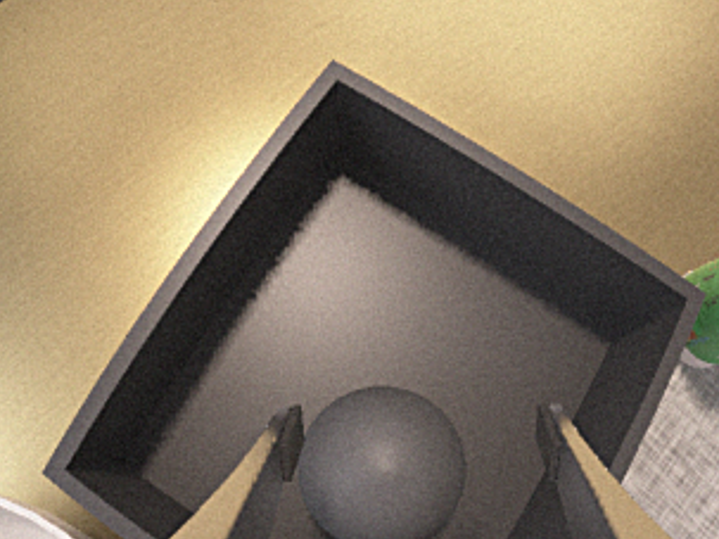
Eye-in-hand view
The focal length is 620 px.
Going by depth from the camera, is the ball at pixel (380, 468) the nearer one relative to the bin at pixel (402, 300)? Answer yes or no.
Yes.
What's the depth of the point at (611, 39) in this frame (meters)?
It's about 0.340 meters away.
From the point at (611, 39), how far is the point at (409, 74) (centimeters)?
~13.3 centimeters
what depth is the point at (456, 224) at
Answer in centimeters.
The depth is 29.9 centimeters.
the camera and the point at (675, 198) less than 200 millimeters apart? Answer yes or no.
No.
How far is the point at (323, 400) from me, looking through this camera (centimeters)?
Close to 27.5 centimeters.
